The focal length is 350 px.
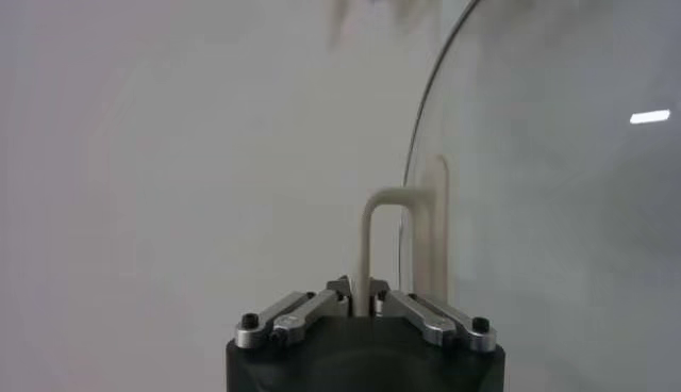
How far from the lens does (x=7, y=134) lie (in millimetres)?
556

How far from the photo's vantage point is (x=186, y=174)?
1.687ft

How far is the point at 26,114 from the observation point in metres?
0.552

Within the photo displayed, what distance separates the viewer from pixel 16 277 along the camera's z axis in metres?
0.560

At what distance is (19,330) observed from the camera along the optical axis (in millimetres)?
563

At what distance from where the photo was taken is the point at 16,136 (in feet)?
1.822

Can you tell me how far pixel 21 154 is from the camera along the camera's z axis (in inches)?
21.90

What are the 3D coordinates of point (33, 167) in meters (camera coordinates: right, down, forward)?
(-0.495, -0.048, 0.555)

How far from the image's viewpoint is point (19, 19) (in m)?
0.544

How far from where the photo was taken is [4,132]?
1.826 feet
